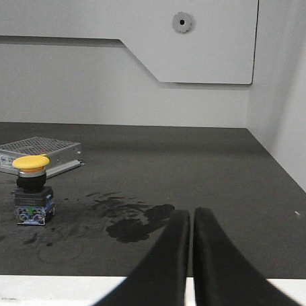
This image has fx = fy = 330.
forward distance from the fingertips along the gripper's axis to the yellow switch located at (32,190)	24.1 centimetres
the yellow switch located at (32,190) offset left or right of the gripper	17.8 centimetres to the left
